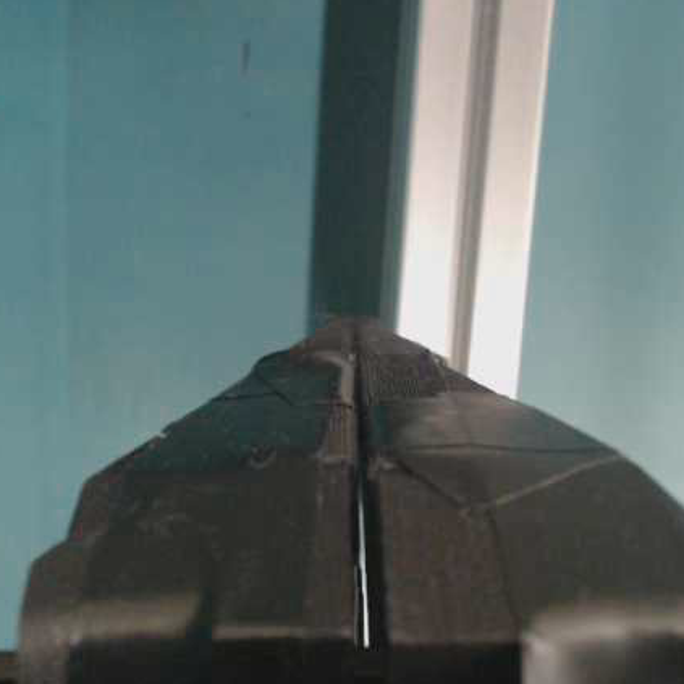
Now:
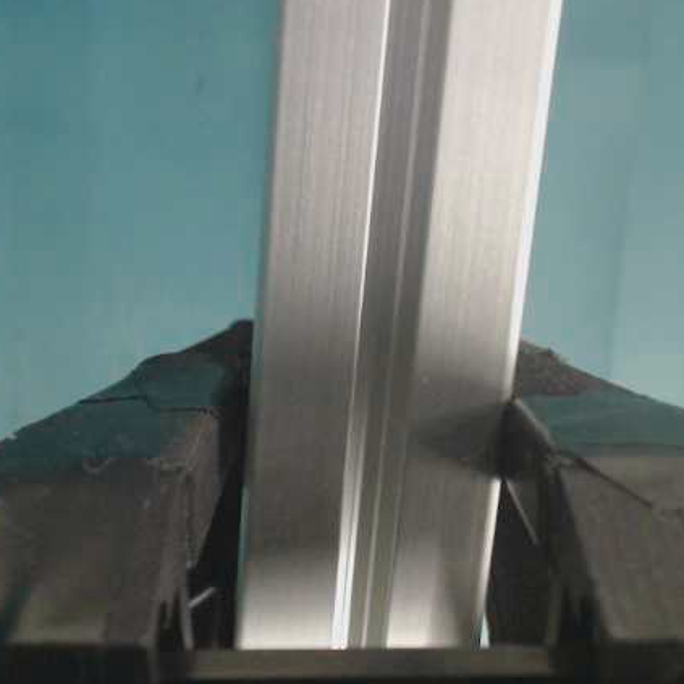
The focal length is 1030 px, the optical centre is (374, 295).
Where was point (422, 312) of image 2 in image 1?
moved
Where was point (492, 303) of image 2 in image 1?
moved
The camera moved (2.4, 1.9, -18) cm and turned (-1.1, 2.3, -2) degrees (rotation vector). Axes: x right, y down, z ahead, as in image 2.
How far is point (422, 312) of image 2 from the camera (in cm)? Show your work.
Match in image 1: it moved, so can't triangulate
Depth ≈ 11.5 cm
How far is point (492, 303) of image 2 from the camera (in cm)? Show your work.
Match in image 1: it moved, so can't triangulate
Depth ≈ 11.6 cm
